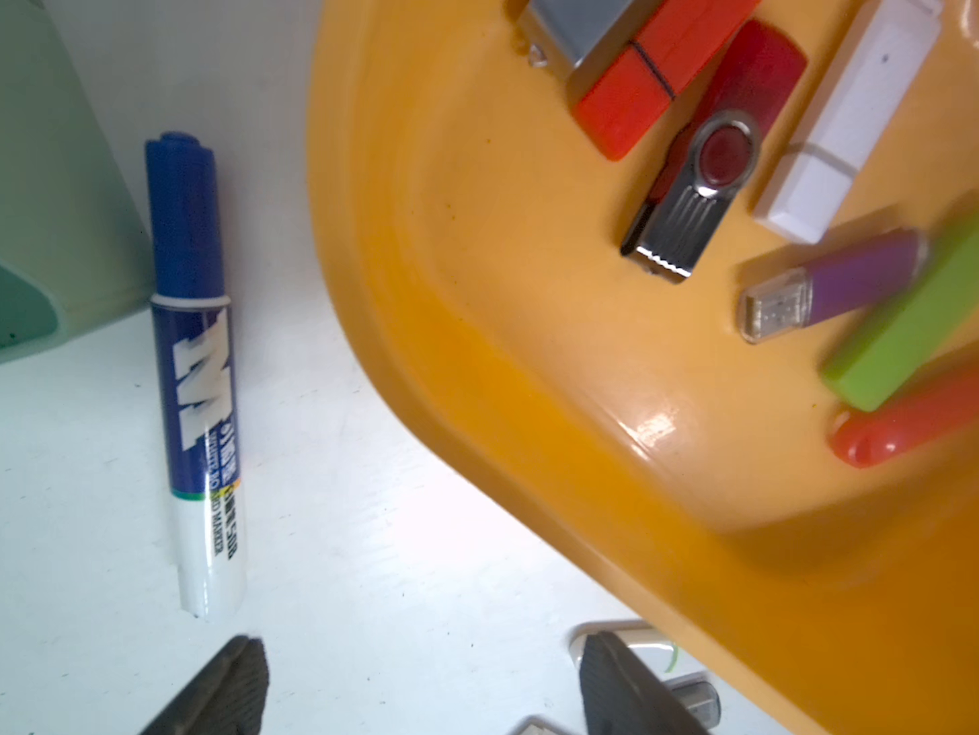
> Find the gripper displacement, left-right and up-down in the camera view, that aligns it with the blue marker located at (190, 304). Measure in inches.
Left 2.3 inches; up 2.3 inches.
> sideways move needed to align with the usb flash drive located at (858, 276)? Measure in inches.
Right 4.6 inches.
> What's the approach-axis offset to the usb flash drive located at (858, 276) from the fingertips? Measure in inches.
2.4 inches.
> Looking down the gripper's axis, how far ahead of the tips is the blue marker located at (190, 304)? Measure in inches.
1.8 inches.
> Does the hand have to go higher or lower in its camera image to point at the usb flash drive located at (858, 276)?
Up.
